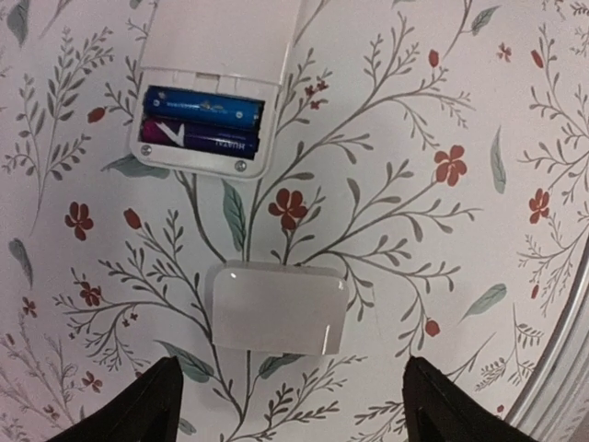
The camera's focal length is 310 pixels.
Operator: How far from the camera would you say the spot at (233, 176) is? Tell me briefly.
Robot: In camera coordinates, the spot at (233, 176) has a depth of 11.0 cm.
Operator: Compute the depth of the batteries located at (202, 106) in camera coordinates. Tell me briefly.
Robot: The z-distance from the camera to the batteries located at (202, 106) is 10.2 cm.
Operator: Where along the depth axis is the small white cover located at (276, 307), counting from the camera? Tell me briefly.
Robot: The small white cover located at (276, 307) appears at a camera distance of 12.1 cm.
